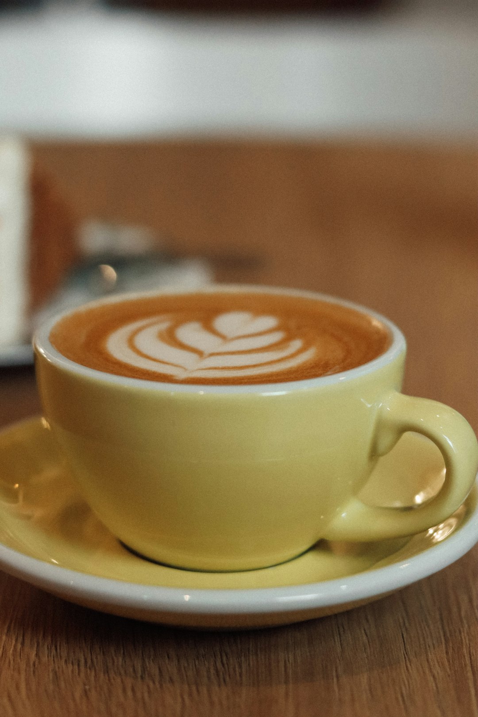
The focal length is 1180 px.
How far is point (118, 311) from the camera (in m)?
0.349
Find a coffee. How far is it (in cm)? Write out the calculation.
Pixel: (221, 336)
Edge pixels: (49, 336), (387, 336)
Apparent span = 387 − 49 = 338 px
Physical span ≈ 9.4 cm
Depth = focal length × physical span / apparent span = 1180 × 9.4 / 338 = 32.8 cm
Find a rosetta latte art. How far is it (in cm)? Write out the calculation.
Pixel: (209, 347)
Edge pixels: (106, 344), (315, 350)
Apparent span = √((315 − 106)² + (350 − 344)²) = 209 px
Physical span ≈ 5.7 cm
Depth = focal length × physical span / apparent span = 1180 × 5.7 / 209 = 32.2 cm
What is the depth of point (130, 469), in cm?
29.1
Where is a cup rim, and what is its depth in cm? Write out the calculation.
Pixel: (175, 387)
Edge pixels: (35, 347), (405, 344)
Apparent span = √((405 − 35)² + (347 − 344)²) = 370 px
Physical span ≈ 9.2 cm
Depth = focal length × physical span / apparent span = 1180 × 9.2 / 370 = 29.3 cm
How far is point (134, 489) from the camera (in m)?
0.294
